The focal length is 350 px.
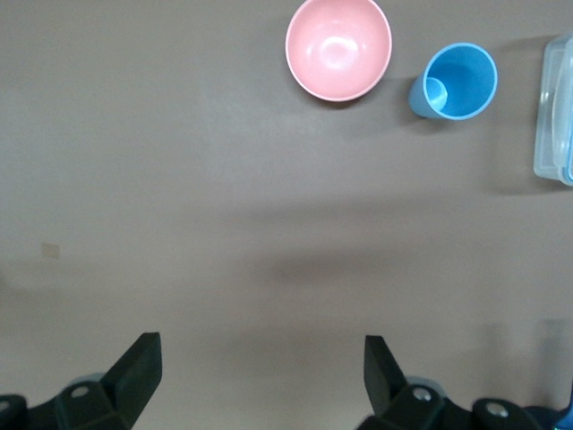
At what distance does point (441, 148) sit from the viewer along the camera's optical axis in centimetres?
50.8

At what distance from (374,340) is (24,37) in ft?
2.104

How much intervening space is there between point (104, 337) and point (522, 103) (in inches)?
29.58

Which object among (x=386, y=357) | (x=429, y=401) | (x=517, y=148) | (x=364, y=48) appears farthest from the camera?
(x=517, y=148)

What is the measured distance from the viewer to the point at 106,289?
568 millimetres

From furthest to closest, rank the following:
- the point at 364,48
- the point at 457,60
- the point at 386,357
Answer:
the point at 364,48, the point at 457,60, the point at 386,357

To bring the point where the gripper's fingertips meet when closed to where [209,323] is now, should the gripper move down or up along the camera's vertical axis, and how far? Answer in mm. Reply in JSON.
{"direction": "down", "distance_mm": 118}

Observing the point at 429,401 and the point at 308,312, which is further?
the point at 308,312

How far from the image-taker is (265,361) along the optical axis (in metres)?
0.578

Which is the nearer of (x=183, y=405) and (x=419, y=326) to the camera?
(x=419, y=326)

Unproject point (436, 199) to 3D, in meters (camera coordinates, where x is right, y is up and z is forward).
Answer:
(0.222, 0.026, 0.521)

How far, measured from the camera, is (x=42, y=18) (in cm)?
50.0

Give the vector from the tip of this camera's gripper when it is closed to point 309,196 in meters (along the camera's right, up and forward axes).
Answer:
(0.042, 0.090, 0.364)

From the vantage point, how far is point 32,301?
0.578m

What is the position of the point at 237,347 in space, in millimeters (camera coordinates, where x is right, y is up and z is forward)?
(-85, -218, 576)

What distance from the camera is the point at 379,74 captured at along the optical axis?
43.7cm

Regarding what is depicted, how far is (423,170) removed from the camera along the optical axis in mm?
514

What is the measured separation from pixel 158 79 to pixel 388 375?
520 millimetres

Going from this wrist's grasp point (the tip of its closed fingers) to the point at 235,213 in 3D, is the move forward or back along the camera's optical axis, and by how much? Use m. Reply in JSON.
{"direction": "forward", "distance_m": 0.373}

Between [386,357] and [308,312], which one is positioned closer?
[386,357]

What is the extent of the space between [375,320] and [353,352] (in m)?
0.067

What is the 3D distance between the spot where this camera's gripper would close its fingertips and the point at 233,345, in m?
0.448

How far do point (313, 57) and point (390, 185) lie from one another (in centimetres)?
21.5

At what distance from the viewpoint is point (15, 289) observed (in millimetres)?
575

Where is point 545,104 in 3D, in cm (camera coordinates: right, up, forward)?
(36.1, 15.8, 48.3)

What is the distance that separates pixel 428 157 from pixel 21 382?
78.1 cm

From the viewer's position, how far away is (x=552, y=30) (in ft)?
1.558
